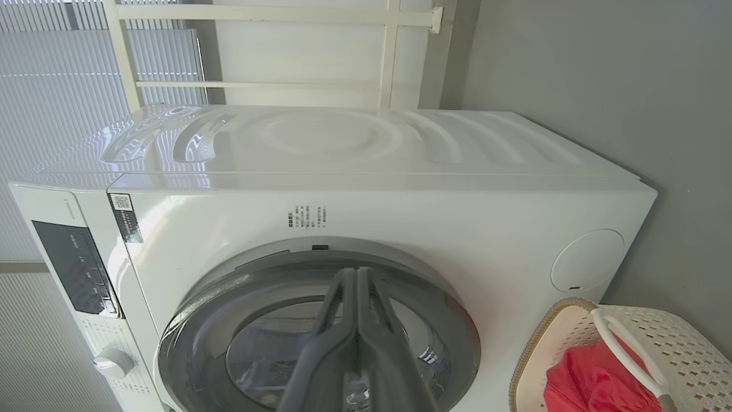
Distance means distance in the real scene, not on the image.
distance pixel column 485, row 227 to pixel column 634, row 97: 0.28 m
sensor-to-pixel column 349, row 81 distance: 1.06 m
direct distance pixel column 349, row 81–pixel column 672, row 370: 0.97 m
